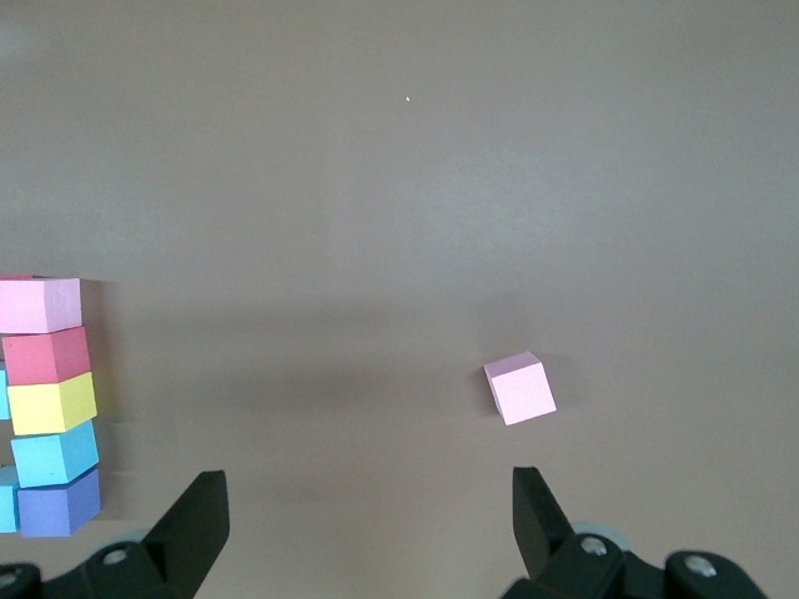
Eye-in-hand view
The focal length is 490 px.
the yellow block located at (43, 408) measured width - 5.8 cm
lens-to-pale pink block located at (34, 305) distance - 54.6 cm
